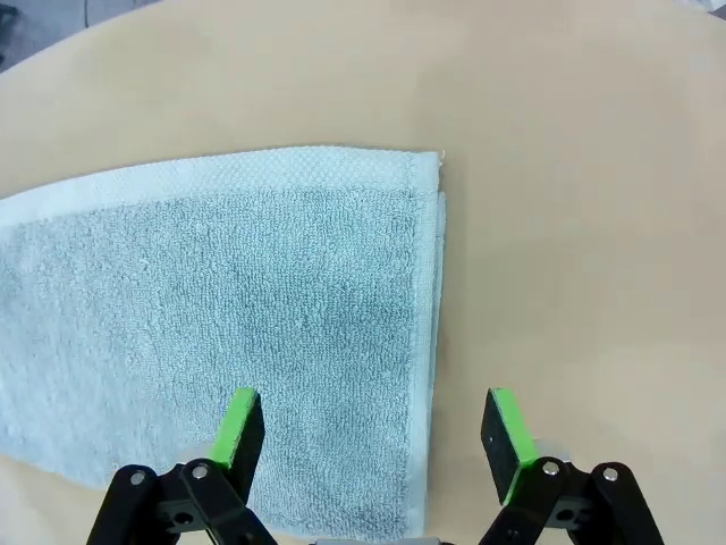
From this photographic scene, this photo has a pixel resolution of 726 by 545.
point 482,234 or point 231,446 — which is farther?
point 482,234

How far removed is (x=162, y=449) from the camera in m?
0.192

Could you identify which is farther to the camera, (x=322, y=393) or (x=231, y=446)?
(x=322, y=393)

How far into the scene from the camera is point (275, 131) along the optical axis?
15.8cm

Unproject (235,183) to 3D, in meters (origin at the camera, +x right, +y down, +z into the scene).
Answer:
(-0.054, -0.041, 0.163)

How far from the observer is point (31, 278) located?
0.185m

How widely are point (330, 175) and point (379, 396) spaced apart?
9.4 cm

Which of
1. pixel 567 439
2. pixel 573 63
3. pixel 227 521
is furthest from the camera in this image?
pixel 567 439

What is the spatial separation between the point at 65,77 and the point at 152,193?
0.331 feet

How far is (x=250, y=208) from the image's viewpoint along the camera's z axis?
163 mm

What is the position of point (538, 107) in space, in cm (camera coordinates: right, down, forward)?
(6.9, -7.0, 14.5)

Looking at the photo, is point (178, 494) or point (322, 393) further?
point (322, 393)

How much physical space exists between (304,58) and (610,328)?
174mm

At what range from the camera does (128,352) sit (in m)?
0.184

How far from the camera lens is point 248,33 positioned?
0.497ft

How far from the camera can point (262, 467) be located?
186 millimetres

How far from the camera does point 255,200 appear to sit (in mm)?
163

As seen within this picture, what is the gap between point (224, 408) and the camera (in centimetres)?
18.2

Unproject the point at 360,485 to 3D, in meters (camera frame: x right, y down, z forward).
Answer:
(-0.003, 0.098, 0.182)

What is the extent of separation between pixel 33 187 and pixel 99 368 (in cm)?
11.2

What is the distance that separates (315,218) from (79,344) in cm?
15.4

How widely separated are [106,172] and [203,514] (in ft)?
0.548

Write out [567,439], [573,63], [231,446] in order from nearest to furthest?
1. [231,446]
2. [573,63]
3. [567,439]
